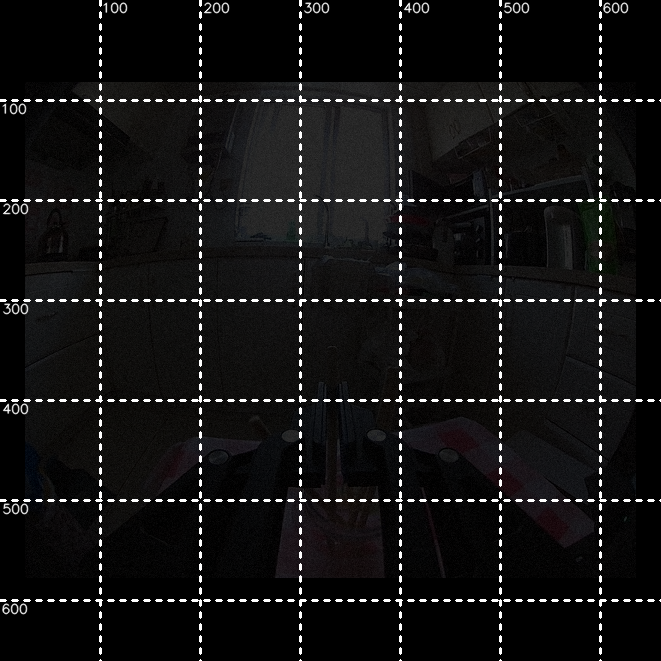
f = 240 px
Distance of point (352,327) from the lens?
approximately 1014 mm
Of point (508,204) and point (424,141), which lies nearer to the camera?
point (508,204)
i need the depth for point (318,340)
approximately 1015 mm
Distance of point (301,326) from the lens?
approximately 995 mm
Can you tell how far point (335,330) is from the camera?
approximately 1013 mm
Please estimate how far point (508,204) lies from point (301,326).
approximately 1298 mm
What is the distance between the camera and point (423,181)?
approximately 1209 mm
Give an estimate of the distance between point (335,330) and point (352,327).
approximately 74 mm
